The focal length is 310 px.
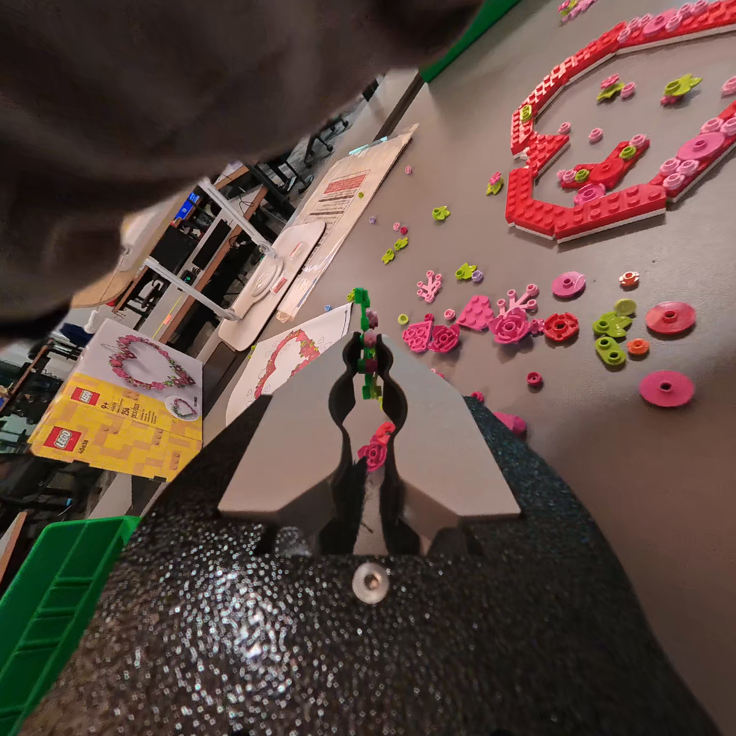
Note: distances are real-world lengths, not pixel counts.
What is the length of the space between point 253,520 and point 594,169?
0.259 metres

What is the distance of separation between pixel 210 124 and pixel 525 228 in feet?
0.646

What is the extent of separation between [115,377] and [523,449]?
434 mm

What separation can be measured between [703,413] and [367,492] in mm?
164

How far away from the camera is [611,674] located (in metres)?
0.041

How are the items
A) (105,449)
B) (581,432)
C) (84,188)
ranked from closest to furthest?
(84,188) → (581,432) → (105,449)

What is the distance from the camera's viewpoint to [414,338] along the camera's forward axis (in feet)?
0.752

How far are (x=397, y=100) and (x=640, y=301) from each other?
1.766 ft

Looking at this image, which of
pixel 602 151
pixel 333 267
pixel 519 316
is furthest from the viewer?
pixel 333 267

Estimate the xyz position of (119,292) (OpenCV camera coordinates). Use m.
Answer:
(-0.273, -0.083, 0.338)

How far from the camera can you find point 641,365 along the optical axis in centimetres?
13.7

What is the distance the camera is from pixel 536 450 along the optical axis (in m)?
0.148

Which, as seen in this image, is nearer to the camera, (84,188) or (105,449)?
(84,188)

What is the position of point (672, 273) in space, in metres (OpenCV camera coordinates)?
(0.143, -0.044, 0.145)

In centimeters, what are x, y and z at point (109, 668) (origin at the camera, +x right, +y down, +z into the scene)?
(-3.6, 4.2, 4.3)

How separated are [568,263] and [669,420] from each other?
101mm

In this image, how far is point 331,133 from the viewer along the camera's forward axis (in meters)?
3.953

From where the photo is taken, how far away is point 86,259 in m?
0.105

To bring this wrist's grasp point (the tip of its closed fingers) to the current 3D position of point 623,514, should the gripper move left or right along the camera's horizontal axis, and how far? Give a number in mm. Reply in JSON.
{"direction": "right", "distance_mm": 99}

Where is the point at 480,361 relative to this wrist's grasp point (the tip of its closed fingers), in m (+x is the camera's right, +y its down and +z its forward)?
(0.069, 0.011, 0.037)

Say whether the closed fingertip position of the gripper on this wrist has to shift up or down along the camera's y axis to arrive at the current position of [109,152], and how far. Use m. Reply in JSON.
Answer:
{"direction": "up", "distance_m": 0.038}

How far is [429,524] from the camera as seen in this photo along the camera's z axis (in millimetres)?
69

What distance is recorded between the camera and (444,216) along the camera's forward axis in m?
0.275

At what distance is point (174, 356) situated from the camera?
18.65 inches

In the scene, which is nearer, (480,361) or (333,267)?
(480,361)

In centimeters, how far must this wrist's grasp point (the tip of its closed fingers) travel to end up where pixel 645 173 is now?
18.7
